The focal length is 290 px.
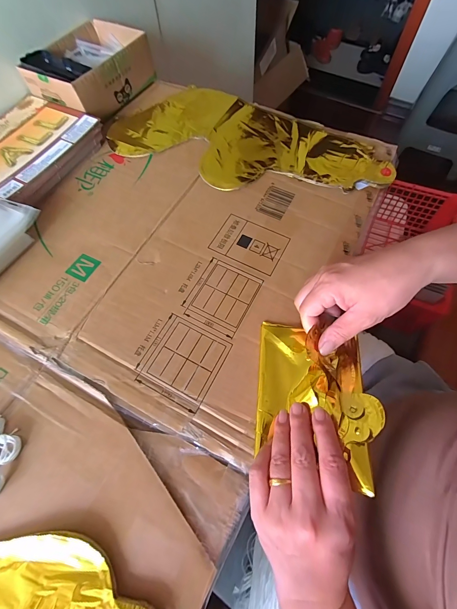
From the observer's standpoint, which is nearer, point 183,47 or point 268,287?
point 268,287

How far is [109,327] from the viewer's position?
13.01 inches

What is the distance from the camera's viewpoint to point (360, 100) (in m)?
2.04

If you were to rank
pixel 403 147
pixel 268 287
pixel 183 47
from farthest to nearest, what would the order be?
1. pixel 403 147
2. pixel 183 47
3. pixel 268 287

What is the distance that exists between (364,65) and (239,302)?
2731mm

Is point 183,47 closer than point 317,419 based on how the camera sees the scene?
No

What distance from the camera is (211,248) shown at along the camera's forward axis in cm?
37.4

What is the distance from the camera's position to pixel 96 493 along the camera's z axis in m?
0.26

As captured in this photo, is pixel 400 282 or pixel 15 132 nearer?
pixel 400 282

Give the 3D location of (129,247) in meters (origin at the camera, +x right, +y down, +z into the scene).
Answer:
(-0.129, -0.075, 0.376)

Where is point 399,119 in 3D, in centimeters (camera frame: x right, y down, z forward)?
(108.1, -116.8, 177.1)

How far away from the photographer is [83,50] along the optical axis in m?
0.52

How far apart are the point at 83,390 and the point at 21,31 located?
0.70 metres

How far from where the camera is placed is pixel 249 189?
1.359 ft

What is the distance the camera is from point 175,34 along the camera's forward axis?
1.02 metres

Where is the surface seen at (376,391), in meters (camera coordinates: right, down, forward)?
(0.222, 0.130, 0.428)

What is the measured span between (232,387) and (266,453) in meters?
0.07

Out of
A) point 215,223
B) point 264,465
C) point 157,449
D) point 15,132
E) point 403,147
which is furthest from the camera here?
point 403,147

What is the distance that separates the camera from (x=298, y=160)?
43.1 cm

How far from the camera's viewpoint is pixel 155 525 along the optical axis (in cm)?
25.2

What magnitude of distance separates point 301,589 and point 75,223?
1.517 ft

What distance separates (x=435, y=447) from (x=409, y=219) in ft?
2.55

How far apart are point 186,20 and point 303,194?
103.9 cm
